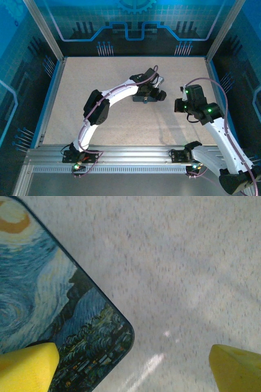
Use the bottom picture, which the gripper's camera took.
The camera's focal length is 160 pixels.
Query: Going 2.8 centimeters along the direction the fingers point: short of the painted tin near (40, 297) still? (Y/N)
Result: N
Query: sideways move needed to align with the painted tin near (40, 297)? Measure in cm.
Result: 5.4 centimeters to the left
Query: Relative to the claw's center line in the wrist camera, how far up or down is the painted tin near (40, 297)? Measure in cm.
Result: 2.8 centimeters up
